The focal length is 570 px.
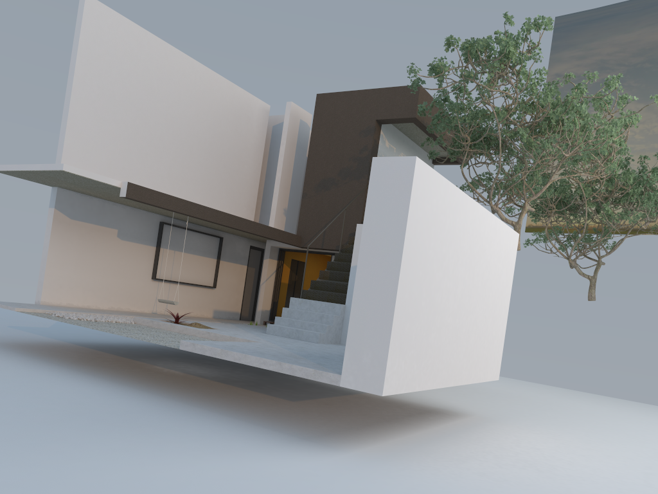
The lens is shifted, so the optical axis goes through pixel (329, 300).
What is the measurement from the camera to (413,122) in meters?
12.7

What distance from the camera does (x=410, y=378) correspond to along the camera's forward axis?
6057mm

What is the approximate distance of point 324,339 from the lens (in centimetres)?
997

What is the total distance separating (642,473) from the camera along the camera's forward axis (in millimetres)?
6698

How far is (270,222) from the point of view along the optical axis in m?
14.7

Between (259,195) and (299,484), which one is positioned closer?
(299,484)

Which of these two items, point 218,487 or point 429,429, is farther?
point 429,429

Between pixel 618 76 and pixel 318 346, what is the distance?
21.4 ft

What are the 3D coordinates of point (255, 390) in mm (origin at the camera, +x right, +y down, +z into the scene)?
(-1115, 1363, 8594)

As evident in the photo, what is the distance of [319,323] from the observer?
33.1ft

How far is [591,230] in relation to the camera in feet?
70.2

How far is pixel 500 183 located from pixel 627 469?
7.11m

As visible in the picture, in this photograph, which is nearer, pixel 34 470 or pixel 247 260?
pixel 34 470

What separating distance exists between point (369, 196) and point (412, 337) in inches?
60.4

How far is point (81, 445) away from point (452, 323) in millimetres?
4296

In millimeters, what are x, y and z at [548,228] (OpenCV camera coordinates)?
(8705, -2854, 22504)

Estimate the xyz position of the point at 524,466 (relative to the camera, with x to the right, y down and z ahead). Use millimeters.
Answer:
(2131, 1812, 6199)

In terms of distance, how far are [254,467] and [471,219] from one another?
4.12 metres

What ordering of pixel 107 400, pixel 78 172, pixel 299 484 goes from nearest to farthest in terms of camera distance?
1. pixel 299 484
2. pixel 107 400
3. pixel 78 172

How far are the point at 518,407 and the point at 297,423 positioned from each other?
5.92 m

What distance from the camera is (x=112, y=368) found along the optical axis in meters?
8.77

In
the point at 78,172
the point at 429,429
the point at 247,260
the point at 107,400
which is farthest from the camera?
the point at 247,260

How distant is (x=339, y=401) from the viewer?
8754 millimetres
